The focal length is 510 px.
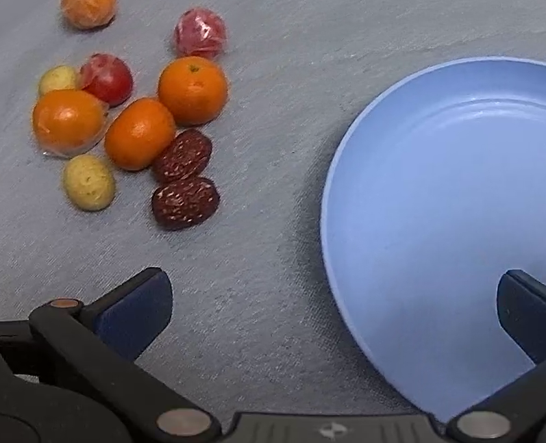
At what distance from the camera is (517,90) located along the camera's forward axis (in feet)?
0.807

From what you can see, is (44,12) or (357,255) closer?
(357,255)

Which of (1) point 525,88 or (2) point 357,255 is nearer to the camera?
(2) point 357,255

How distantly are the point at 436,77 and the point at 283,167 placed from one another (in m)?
0.090

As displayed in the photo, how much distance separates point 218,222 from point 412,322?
0.329 ft

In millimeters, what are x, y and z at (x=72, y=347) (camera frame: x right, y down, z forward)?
(-36, 23, 84)

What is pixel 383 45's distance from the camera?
28.8 centimetres

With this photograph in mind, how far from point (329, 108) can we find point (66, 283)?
0.535 feet

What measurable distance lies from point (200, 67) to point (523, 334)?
20.1 cm

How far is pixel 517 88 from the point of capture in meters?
0.246

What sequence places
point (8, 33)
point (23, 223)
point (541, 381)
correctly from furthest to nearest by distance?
1. point (8, 33)
2. point (23, 223)
3. point (541, 381)

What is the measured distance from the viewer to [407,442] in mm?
60

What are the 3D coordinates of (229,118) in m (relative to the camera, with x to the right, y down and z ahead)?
(-0.024, -0.055, 0.272)

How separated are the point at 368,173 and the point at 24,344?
17.7 cm

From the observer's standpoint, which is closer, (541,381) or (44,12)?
(541,381)

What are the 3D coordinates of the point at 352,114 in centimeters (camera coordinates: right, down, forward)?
(4.2, -5.7, 26.6)

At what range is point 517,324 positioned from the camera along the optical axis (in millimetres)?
120

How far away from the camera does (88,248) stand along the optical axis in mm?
240

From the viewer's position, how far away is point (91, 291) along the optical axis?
0.229 meters

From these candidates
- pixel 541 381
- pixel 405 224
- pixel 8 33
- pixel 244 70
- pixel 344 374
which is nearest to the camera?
pixel 541 381

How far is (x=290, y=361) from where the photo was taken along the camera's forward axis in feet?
0.685

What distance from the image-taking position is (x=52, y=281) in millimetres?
233
